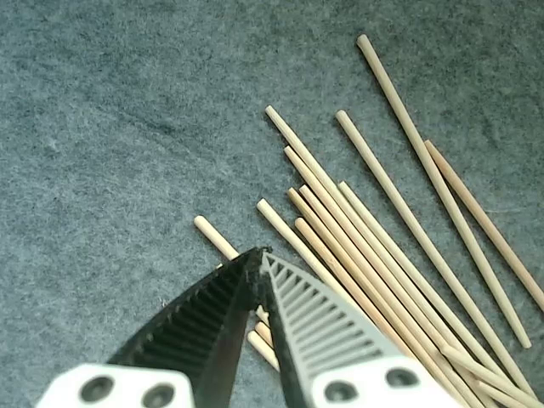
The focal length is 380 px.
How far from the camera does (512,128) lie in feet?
0.72

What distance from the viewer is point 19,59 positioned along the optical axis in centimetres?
19.8

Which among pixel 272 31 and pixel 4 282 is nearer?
pixel 4 282

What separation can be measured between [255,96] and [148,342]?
151mm

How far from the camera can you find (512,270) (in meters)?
0.21

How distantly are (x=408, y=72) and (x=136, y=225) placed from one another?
170 millimetres

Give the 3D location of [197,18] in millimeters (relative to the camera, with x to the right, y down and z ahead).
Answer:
(-40, -101, 209)

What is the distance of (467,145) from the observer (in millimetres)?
217

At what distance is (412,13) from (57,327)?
0.25 metres

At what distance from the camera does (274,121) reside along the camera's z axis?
0.668 ft

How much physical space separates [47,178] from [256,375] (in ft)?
0.48

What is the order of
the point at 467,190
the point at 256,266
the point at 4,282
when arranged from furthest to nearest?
the point at 467,190
the point at 4,282
the point at 256,266

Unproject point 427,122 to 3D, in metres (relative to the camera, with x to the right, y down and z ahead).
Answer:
(0.087, -0.046, 0.216)

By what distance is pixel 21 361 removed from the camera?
18.6 cm

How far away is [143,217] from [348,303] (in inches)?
5.06

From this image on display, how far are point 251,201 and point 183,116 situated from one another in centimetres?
5.7

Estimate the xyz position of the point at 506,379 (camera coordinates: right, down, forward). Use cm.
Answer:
(12.3, 9.2, 20.2)

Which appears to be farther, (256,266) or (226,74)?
(226,74)

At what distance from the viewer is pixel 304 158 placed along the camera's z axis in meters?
0.20

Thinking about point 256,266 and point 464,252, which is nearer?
point 256,266

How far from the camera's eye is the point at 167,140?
0.20 m

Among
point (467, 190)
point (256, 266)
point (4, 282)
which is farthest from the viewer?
point (467, 190)

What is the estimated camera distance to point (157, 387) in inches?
2.88
